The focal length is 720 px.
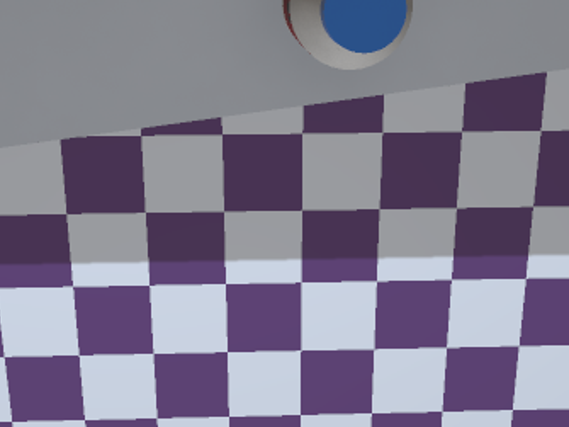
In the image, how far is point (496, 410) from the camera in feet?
1.435

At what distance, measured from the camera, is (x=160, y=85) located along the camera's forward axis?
36.7cm

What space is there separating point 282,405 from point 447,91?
20.4 cm

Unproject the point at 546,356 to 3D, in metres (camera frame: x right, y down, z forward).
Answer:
(0.153, 0.084, 0.428)

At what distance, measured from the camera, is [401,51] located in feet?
1.208

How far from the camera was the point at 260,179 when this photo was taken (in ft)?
1.264

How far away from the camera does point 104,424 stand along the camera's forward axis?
42.6 cm

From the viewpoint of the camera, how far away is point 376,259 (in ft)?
1.322

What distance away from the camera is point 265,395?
426 millimetres

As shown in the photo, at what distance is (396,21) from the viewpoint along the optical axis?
0.259m

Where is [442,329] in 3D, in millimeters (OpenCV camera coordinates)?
(91, 66, 419)
